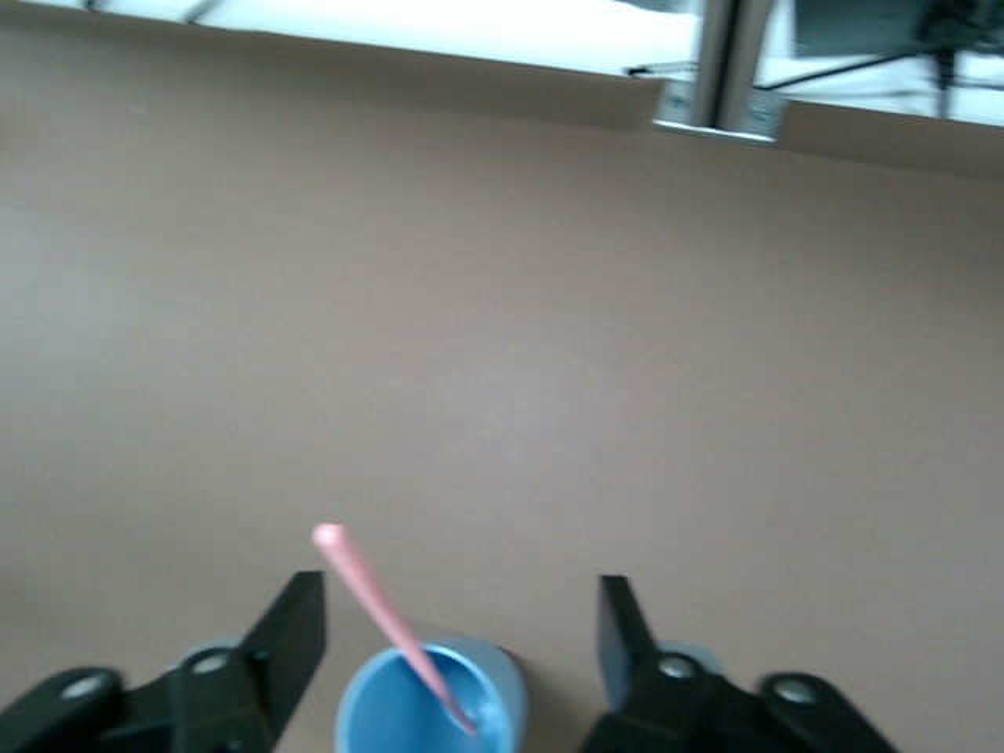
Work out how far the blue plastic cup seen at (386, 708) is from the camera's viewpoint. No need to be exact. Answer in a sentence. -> The blue plastic cup seen at (386, 708) sits about 303 millimetres away.
